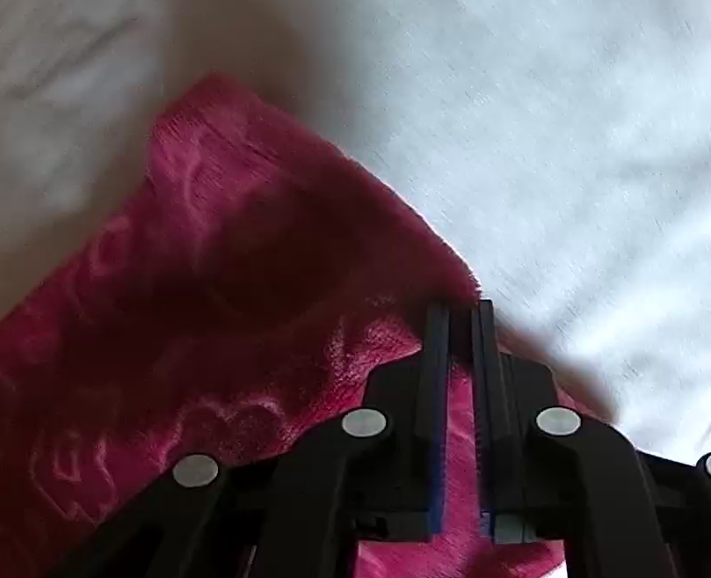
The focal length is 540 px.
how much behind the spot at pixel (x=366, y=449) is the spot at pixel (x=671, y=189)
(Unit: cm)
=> around 8.9 cm
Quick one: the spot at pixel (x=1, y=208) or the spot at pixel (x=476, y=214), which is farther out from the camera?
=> the spot at pixel (x=1, y=208)
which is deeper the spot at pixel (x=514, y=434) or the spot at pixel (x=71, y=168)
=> the spot at pixel (x=71, y=168)
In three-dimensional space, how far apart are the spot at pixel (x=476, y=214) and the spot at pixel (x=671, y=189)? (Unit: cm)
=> around 7.1 cm
